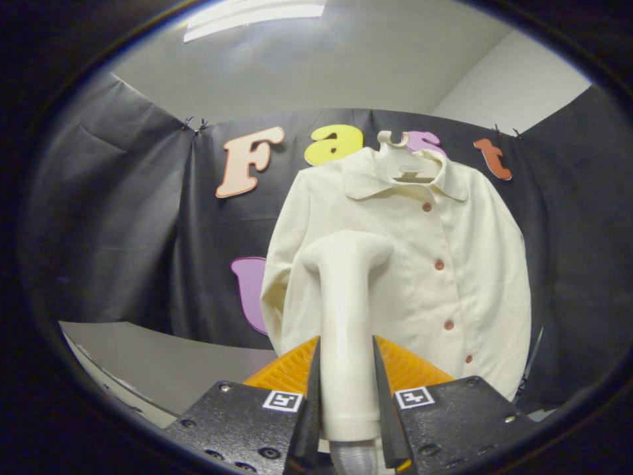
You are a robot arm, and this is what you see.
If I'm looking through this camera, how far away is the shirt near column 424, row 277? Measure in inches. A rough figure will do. I'd estimate 10 in.
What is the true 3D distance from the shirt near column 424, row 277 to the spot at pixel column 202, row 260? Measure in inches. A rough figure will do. Best guess: 26 in.
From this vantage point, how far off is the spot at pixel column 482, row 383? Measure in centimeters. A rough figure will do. Its depth is about 5 cm.
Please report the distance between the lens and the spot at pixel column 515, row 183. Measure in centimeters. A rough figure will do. The depth is 63 cm.
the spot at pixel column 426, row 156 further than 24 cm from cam Yep.
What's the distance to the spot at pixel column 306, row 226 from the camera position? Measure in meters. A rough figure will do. Roughly 0.30 m.
